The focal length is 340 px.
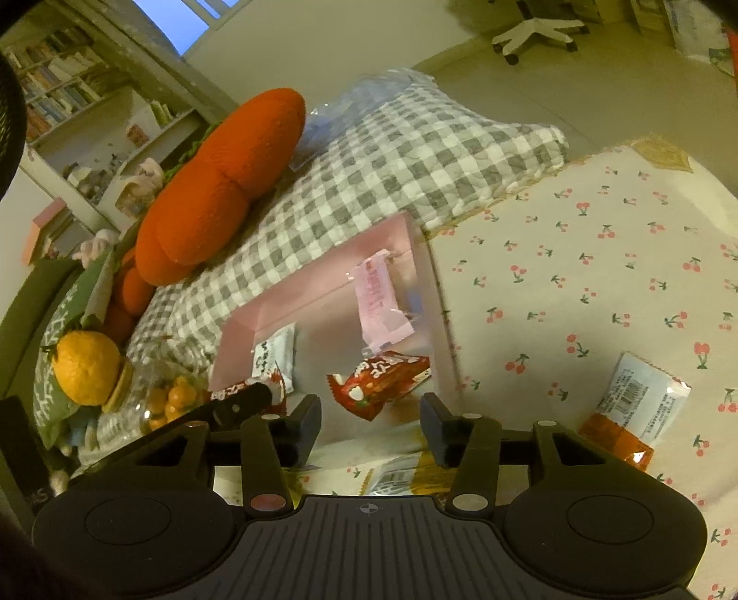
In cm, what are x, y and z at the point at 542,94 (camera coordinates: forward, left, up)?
(96.9, -64.6, 83.7)

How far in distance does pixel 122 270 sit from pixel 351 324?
0.683 m

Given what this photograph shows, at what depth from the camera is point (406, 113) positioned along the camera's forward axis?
37.6 cm

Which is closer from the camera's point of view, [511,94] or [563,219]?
[563,219]

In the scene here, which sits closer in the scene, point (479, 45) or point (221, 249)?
point (221, 249)

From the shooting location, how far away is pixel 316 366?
32.4 centimetres

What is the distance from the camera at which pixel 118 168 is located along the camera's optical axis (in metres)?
1.325

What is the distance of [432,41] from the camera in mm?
1515

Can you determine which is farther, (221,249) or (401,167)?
(221,249)

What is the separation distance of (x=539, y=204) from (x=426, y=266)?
0.122 meters

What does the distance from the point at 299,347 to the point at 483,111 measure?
124.0 cm

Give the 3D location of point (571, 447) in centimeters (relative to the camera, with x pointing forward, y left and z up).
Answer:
(7.2, -5.1, -3.3)

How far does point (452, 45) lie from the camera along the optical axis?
152.6 cm

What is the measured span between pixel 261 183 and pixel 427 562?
1.429 ft

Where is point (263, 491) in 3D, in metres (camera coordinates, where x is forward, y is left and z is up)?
(0.060, 0.021, -0.034)

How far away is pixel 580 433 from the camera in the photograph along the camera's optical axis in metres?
0.159

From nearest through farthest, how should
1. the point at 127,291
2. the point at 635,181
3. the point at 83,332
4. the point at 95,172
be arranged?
the point at 635,181 → the point at 83,332 → the point at 127,291 → the point at 95,172

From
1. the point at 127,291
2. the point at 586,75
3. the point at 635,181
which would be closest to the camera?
the point at 635,181

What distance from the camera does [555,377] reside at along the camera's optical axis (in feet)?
0.626

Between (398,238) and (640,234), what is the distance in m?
0.218

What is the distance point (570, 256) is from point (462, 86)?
1.583m

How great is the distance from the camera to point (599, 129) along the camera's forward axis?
29.14 inches

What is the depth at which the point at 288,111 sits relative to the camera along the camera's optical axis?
1.268 feet
